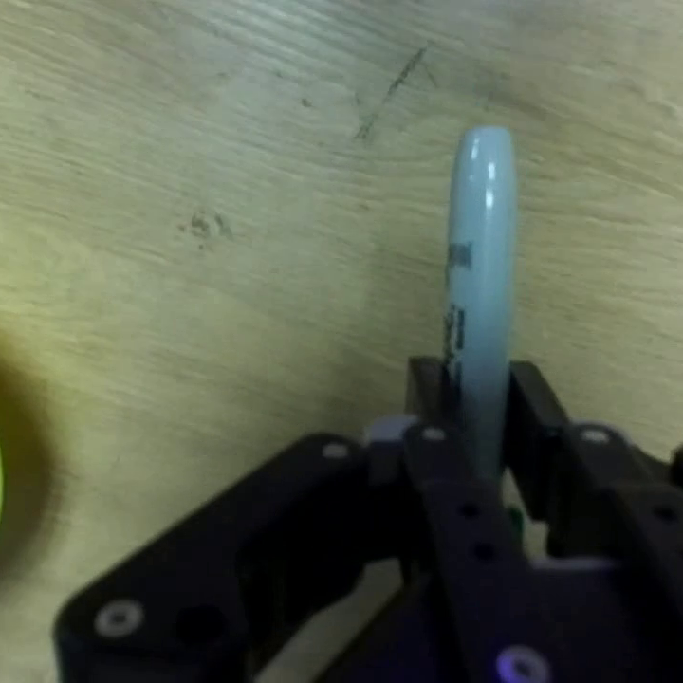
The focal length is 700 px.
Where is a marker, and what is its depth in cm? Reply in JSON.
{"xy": [482, 235], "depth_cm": 15.3}
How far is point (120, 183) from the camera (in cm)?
29.9
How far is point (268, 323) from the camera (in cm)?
31.4
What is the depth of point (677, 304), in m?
0.311
